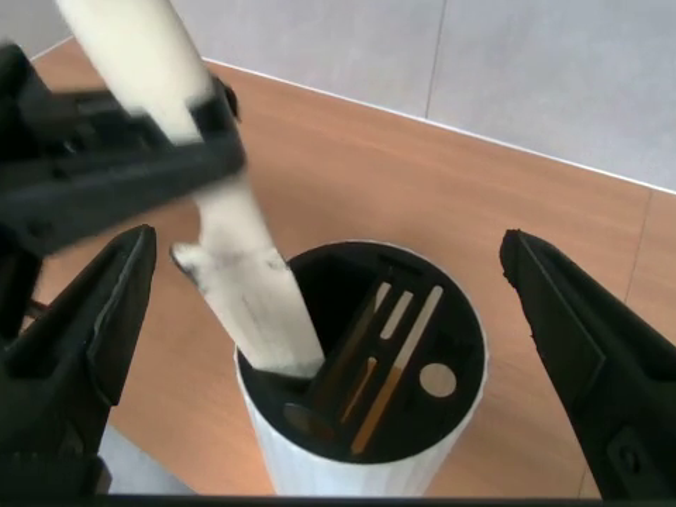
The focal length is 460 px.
[request] The spot at (x=179, y=378) or the spot at (x=579, y=162): which one is nearer the camera?
[reply] Should be the spot at (x=179, y=378).
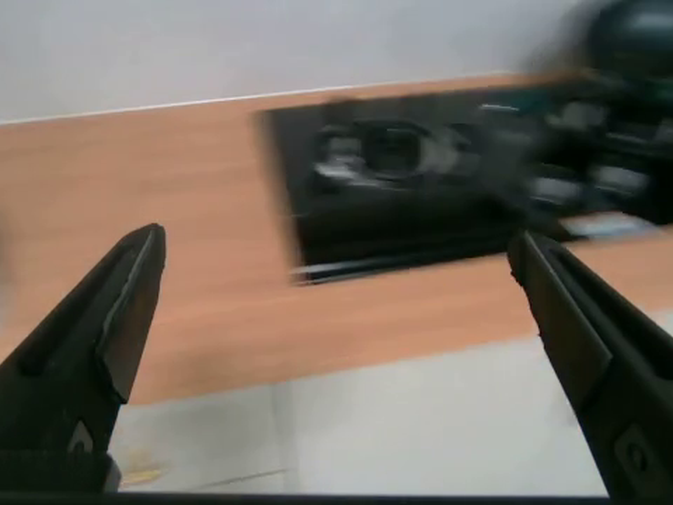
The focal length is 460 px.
[request] The spot at (x=318, y=167) or the spot at (x=233, y=455): which one is nearer the camera?
[reply] Should be the spot at (x=233, y=455).
